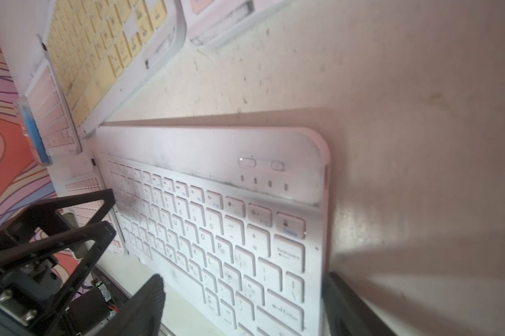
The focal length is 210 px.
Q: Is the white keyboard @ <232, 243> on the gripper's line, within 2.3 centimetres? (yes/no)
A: yes
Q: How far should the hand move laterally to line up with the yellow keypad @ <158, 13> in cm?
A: 5.0 centimetres left
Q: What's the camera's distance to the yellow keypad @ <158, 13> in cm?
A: 12.1 centimetres
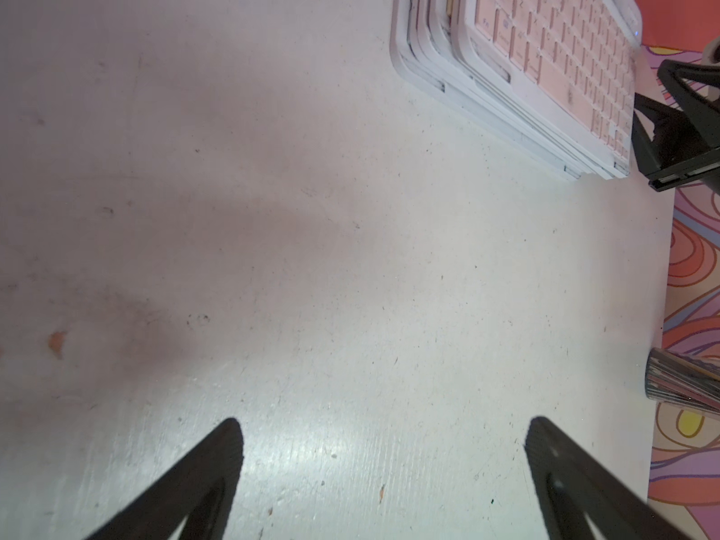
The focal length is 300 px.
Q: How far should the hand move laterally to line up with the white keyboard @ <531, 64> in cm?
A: 9.3 centimetres right
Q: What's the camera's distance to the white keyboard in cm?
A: 19.1 centimetres
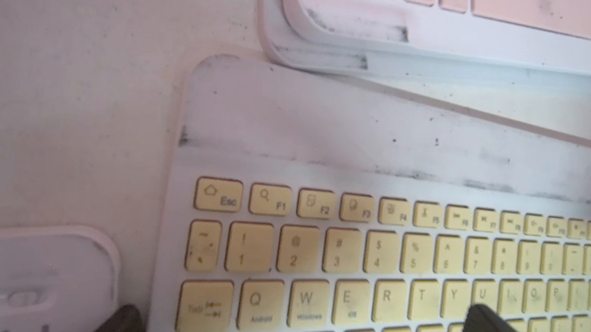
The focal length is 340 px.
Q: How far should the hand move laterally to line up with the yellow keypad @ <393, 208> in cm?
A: 3.5 centimetres right
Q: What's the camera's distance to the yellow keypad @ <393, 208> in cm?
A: 13.1 centimetres
